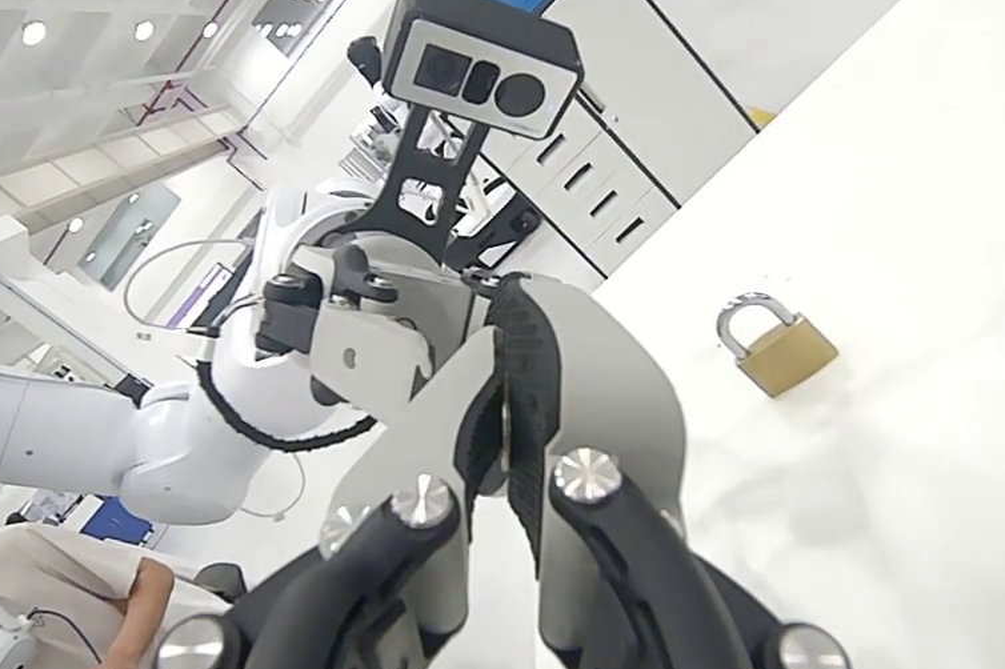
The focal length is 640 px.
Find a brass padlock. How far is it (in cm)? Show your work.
Location: (785, 356)
Edge pixels: (741, 369), (796, 315)
Span in pixels = √((796 - 741)² + (369 - 315)²) = 77 px
Actual span ≈ 4.0 cm
Distance = focal length · actual span / span in pixels = 640 · 4.0 / 77 = 33.2 cm
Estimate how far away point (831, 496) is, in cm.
28.2
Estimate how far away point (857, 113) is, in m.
0.466
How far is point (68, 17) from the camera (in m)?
4.336
